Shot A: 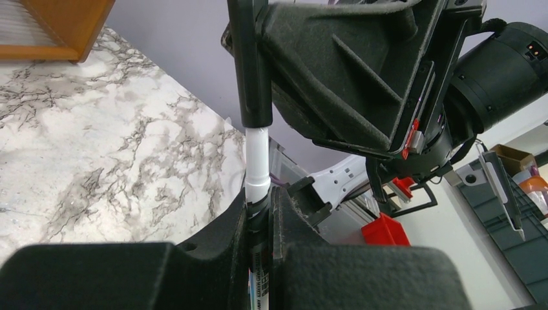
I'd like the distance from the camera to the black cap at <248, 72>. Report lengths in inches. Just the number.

3.4

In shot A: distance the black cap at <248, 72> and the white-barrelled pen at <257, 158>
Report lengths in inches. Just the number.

1.2

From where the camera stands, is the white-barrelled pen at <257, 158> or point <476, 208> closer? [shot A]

white-barrelled pen at <257, 158>

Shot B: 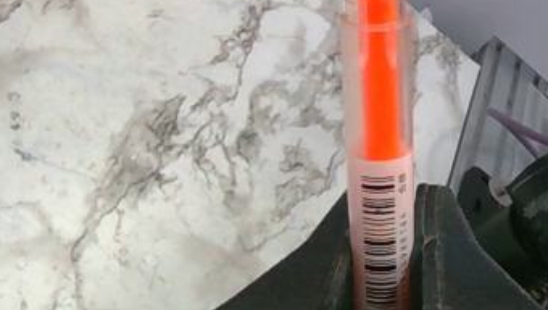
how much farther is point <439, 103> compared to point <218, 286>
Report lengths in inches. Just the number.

8.5

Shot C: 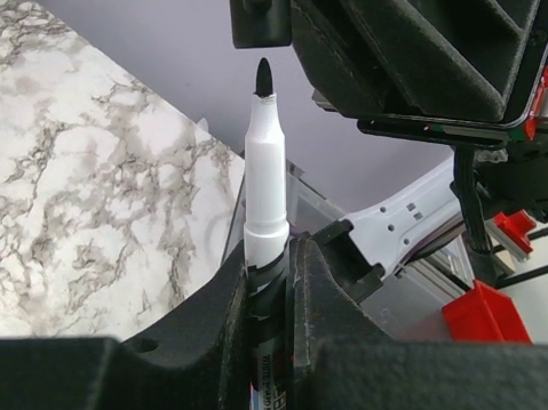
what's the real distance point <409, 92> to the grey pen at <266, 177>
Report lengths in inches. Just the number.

1.8

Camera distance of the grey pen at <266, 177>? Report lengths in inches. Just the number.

4.0

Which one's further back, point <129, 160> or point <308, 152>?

point <308, 152>

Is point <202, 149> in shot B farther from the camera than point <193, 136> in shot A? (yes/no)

no

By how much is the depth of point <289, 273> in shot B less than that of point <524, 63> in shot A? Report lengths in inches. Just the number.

3.3

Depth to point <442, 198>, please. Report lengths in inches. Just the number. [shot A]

92.6

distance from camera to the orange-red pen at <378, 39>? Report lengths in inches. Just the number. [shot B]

3.5

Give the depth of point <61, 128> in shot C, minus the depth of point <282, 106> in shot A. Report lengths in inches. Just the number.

14.1

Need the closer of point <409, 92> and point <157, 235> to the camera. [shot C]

point <409, 92>

